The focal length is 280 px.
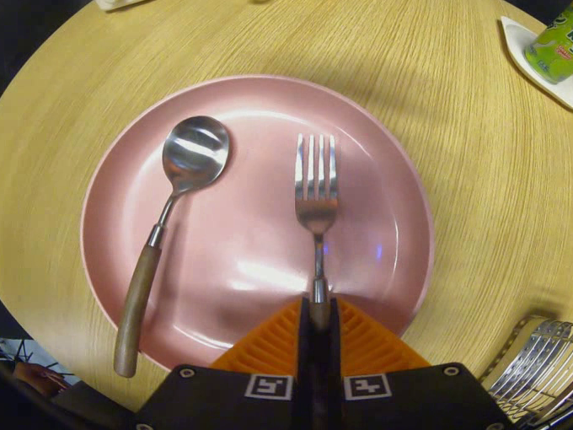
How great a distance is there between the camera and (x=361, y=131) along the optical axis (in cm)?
15.2

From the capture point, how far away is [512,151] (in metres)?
0.165

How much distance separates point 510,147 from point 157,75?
12.18 inches

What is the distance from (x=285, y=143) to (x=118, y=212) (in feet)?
0.408

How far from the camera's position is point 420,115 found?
0.175 meters

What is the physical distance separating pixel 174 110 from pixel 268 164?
75 mm

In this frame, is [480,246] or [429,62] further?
[429,62]

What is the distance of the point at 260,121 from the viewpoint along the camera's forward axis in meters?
0.169

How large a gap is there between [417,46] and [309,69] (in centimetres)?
11.1

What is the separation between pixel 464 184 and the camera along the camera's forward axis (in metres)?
0.164

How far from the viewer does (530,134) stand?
16.6 centimetres

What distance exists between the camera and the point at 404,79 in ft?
0.592

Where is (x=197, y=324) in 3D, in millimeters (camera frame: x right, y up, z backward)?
(-58, -80, -158)

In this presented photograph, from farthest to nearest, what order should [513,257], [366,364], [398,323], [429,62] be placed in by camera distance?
[429,62] > [513,257] > [398,323] > [366,364]

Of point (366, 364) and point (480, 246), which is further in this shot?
point (480, 246)

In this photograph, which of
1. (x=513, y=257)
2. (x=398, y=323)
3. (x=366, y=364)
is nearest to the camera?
(x=366, y=364)

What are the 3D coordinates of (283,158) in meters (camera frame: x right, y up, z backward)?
(-0.002, 0.040, -0.167)

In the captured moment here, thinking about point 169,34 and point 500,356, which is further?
point 169,34

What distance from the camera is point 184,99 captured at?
0.508 feet

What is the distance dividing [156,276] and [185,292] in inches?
0.91

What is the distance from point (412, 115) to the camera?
17.5 cm

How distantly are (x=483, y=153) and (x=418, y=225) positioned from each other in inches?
4.03

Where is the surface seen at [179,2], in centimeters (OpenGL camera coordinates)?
(-14.1, 28.0, -21.1)
